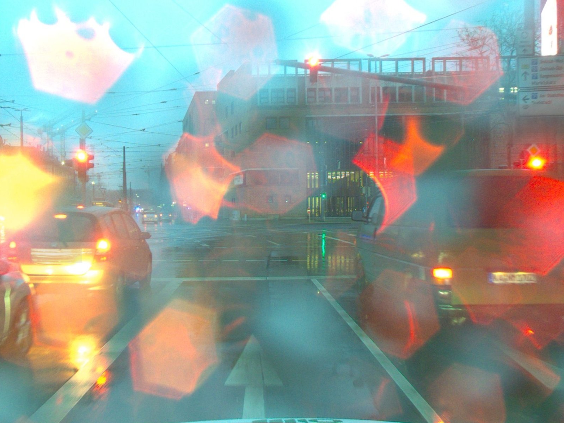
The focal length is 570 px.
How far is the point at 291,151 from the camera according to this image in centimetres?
7527

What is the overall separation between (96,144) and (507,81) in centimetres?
1507

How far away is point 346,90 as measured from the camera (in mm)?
76376

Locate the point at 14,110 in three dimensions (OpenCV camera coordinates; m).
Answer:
(-8.39, -3.01, 17.63)

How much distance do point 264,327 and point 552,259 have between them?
3458 mm

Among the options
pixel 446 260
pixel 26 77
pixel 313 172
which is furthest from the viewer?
pixel 313 172

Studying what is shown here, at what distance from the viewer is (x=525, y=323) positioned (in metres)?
6.11

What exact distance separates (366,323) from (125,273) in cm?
391

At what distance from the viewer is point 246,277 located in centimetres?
1239

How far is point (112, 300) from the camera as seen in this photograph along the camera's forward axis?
8299 millimetres

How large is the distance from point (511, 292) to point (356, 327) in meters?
1.98

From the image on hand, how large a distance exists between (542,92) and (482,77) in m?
2.18

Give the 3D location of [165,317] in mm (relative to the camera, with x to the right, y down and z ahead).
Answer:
(-1695, 1467, 8217)

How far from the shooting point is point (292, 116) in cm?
7520

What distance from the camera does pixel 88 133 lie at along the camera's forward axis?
60.7 ft

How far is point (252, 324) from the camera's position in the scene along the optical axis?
7379mm

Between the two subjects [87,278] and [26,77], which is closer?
[87,278]

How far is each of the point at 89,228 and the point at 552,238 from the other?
6.12m

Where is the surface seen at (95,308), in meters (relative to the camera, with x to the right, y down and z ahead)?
(-2.69, 1.34, 8.16)

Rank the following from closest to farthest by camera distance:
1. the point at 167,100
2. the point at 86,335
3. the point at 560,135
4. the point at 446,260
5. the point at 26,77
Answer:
the point at 446,260 < the point at 86,335 < the point at 26,77 < the point at 167,100 < the point at 560,135

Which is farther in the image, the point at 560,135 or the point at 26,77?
the point at 560,135

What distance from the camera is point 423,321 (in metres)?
6.26

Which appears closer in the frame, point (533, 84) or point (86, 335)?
point (86, 335)
